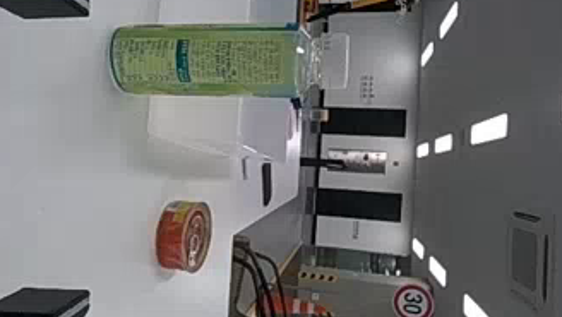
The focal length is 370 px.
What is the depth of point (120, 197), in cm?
29.9
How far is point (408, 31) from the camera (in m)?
6.664
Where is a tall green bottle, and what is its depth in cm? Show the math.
Position in the image: (206, 59)
Endpoints: (110, 60), (304, 60)
Size in the image = 304 - 110 = 194 px
Real size ≈ 14.3 cm
Distance from the camera = focal length · real size / size in the image = 370 · 14.3 / 194 = 27.3 cm
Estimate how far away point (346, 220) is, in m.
6.649
